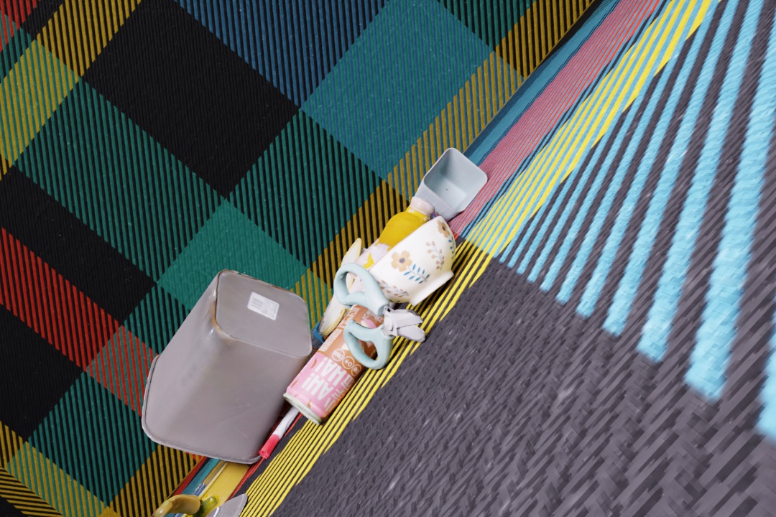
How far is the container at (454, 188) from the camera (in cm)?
118.1
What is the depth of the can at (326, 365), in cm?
77.3
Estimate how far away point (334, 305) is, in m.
1.115
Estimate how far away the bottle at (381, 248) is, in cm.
94.0
